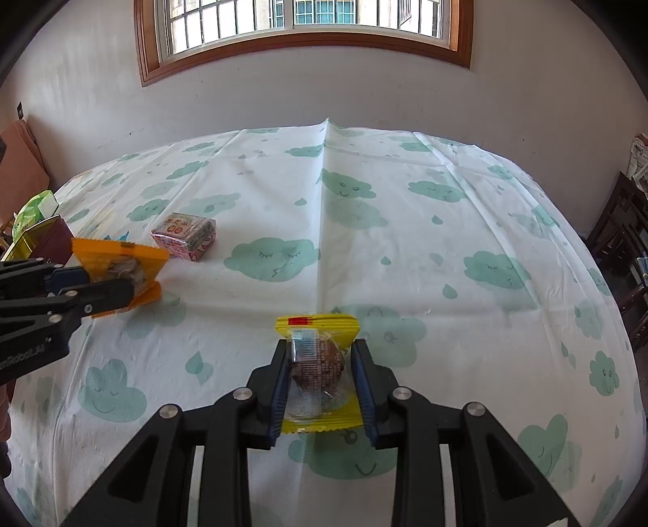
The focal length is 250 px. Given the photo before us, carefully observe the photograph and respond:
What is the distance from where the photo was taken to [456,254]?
0.18 metres

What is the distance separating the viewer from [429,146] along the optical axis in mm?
347

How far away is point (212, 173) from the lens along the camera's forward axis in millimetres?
281

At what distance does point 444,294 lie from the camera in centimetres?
15.3

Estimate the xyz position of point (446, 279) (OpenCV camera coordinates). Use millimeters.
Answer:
(91, 0, 162)

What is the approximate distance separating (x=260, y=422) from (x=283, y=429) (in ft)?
0.12

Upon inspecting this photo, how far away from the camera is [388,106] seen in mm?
840

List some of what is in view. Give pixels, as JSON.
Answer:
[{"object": "green packet", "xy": [34, 211]}, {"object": "yellow-edged clear packet", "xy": [318, 357]}]

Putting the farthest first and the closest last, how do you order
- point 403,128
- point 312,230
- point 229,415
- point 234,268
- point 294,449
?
point 403,128 → point 312,230 → point 234,268 → point 294,449 → point 229,415

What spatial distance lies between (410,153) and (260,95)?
901mm

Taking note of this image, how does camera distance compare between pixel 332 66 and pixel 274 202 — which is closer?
pixel 274 202

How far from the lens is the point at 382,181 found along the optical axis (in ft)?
0.83

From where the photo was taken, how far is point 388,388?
0.261 feet

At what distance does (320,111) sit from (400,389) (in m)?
1.11

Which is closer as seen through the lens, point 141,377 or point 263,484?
point 263,484

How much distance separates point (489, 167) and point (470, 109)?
2.695 ft

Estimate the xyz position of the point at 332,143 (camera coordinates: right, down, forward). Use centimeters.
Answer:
(1.9, -19.4, 31.5)

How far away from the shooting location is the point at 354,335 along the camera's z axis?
119 millimetres
